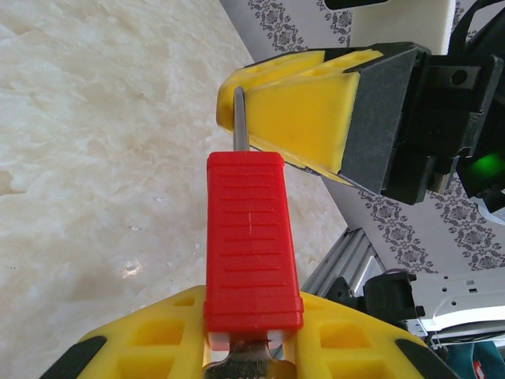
- Roughly how long would you say the red padlock is in inches?
- 1.7 inches
- For a two-finger grasp, how wide is the red padlock in inches?
- 0.8 inches
